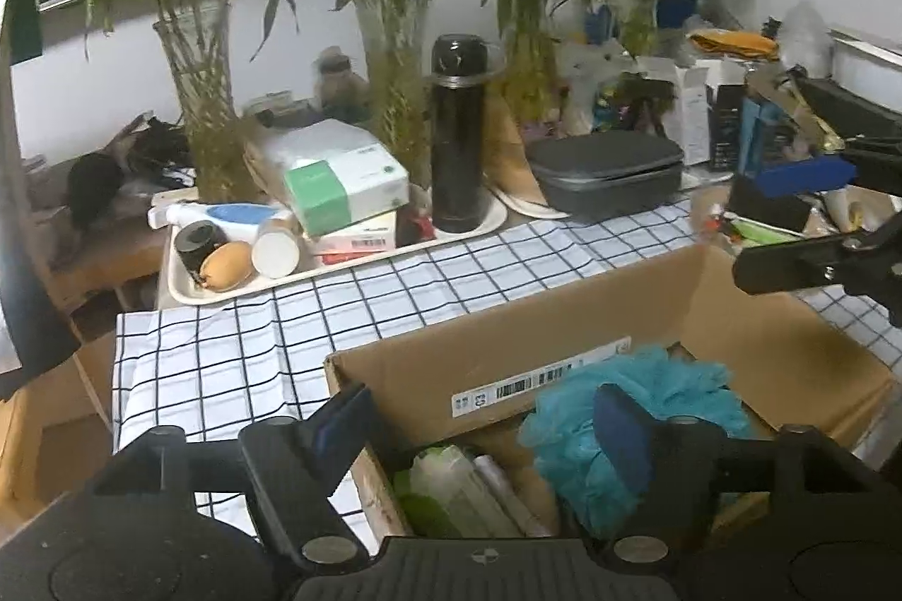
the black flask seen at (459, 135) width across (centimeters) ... 5.9
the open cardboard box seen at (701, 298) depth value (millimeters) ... 347
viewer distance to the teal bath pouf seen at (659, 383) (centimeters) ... 26.5
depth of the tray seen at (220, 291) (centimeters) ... 53.4
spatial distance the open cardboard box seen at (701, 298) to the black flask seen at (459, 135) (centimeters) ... 35.0
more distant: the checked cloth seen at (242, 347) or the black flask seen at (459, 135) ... black flask
